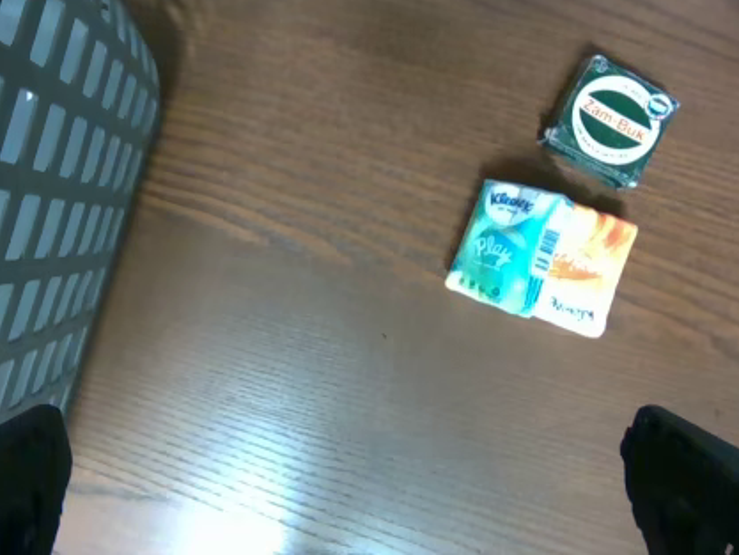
[request] What is the longest measurement of the mint wipes pack at <507, 247> (mm)? Return JSON.
[reply] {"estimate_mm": 73}
[request] Would the dark green round-labelled Zam-Buk tin make it through a 90 mm-wide passage? Return JSON.
[reply] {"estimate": true}
[request] Quick check: width of the mint wipes pack at <507, 247> (mm)? Return JSON.
[reply] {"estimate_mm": 52}
